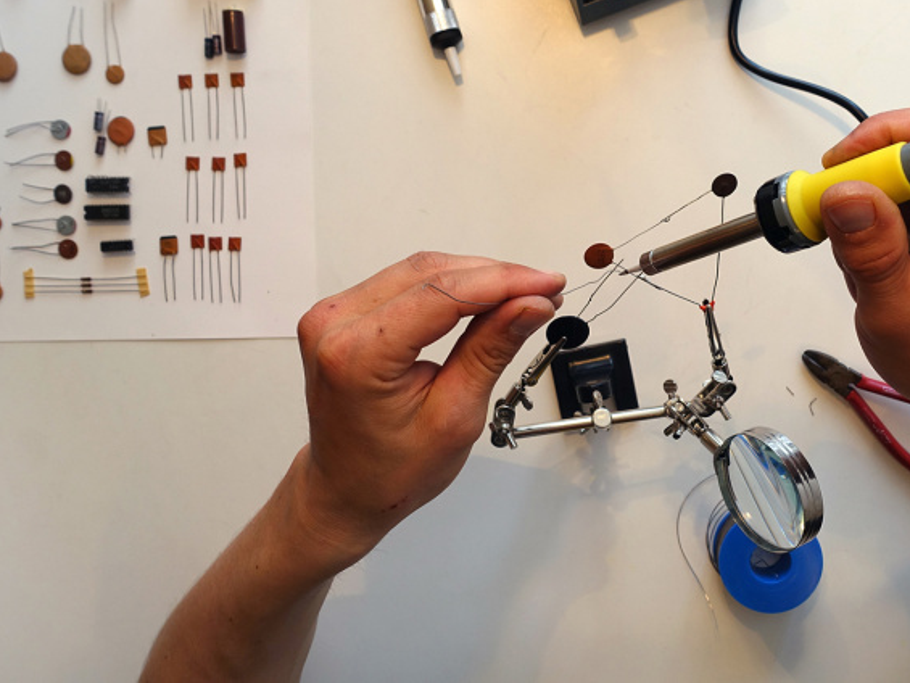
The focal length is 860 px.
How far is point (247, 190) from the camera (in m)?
0.581
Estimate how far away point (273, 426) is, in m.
0.564
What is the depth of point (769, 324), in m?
0.549
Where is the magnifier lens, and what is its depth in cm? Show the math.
Location: (770, 488)
Edge pixels: (738, 434), (802, 543)
Apparent size = sqrt((802 - 738)^2 + (543 - 434)^2) = 126 px
True size ≈ 6.6 cm
Distance from the camera = focal length * true size / apparent size = 860 * 6.6 / 126 = 45.0 cm
